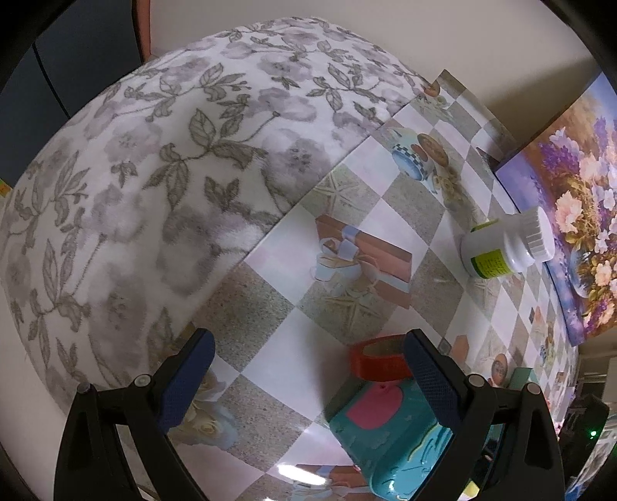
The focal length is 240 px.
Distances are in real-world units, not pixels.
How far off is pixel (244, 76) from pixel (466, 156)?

12.7 in

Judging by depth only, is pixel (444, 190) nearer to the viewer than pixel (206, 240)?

no

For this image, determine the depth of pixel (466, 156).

10.5 in

